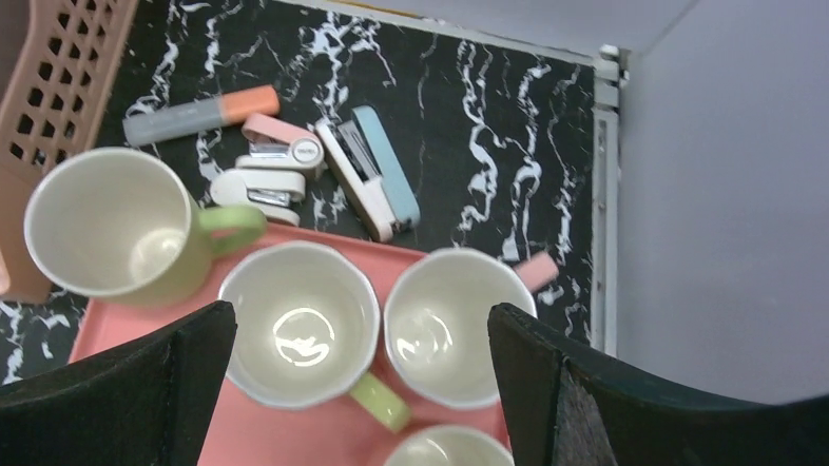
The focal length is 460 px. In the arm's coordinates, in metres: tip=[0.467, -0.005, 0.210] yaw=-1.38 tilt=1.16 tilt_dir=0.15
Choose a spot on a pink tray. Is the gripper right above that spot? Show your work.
Pink tray: at (284, 458)
Where the gripper would land: (345, 345)
Gap right in the image ≈ -0.038 m
Gap up in the image ≈ -0.069 m
Image right, in the arm's axes = (cos(yaw), sin(yaw)) = (cos(-1.38), sin(-1.38)) = (0.190, -0.982)
Image up, in the arm's axes = (-sin(yaw), cos(yaw)) = (0.982, 0.190)
Move = gap right * image right + gap up * image up = -0.038 * (0.190, -0.982) + (-0.069) * (0.982, 0.190) = (-0.075, 0.024) m
New position = tip + move = (0.467, -0.005) + (-0.075, 0.024) = (0.392, 0.019) m
Distance to move = sqrt((-0.075)^2 + 0.024^2) = 0.079 m
Lined up (within 0.02 m)? 0.079 >= 0.02, so no
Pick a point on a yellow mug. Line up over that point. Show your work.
Yellow mug: at (126, 247)
Where the gripper would land: (345, 345)
Gap right in the image ≈ -0.152 m
Gap up in the image ≈ 0.072 m
Image right, in the arm's axes = (cos(yaw), sin(yaw)) = (cos(-1.38), sin(-1.38)) = (0.190, -0.982)
Image up, in the arm's axes = (-sin(yaw), cos(yaw)) = (0.982, 0.190)
Move = gap right * image right + gap up * image up = -0.152 * (0.190, -0.982) + 0.072 * (0.982, 0.190) = (0.042, 0.163) m
New position = tip + move = (0.467, -0.005) + (0.042, 0.163) = (0.509, 0.158) m
Distance to move = sqrt(0.042^2 + 0.163^2) = 0.168 m
Lined up before moving (within 0.02 m)? 0.168 >= 0.02, so no
